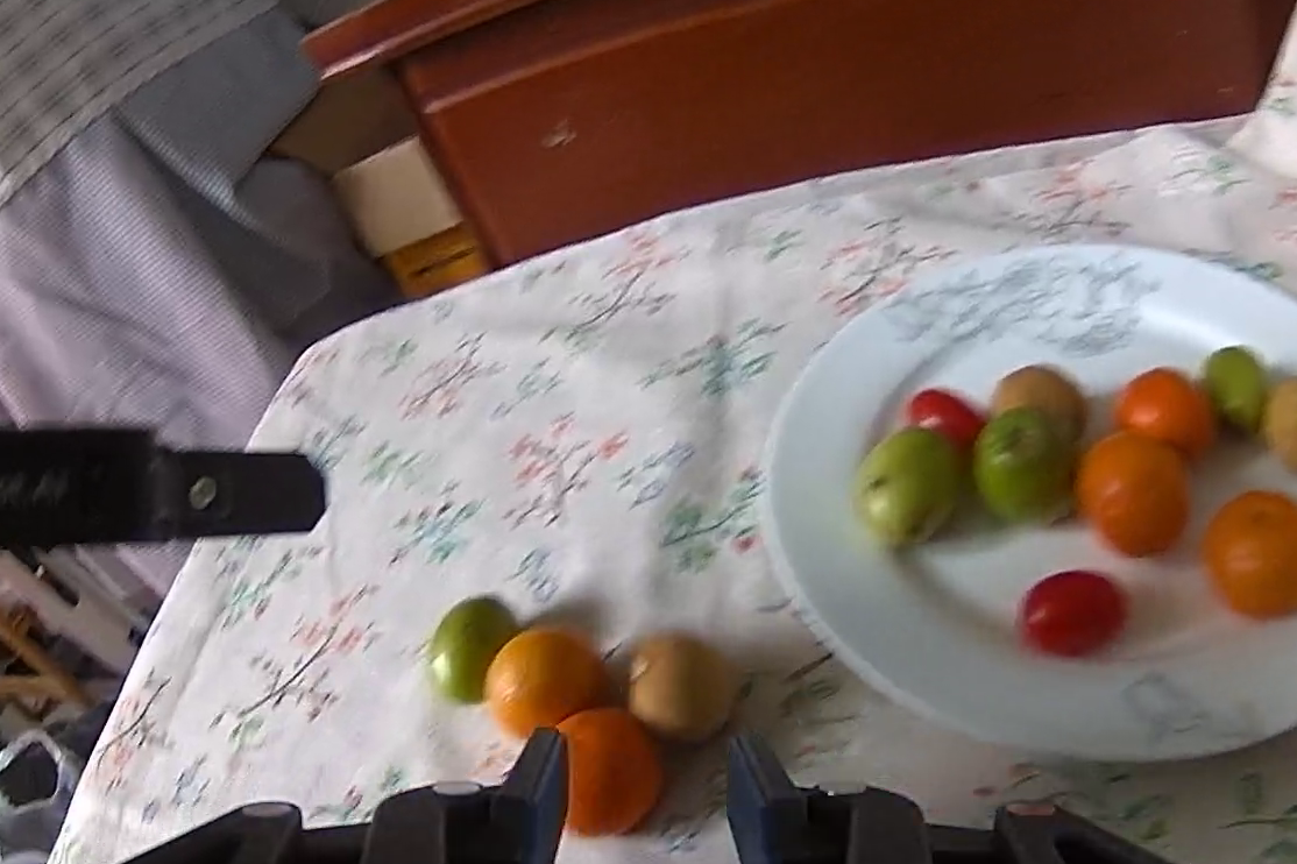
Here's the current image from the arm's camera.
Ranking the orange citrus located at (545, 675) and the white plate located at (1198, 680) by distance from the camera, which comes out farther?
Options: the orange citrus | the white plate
the orange citrus
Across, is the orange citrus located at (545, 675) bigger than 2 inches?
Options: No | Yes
No
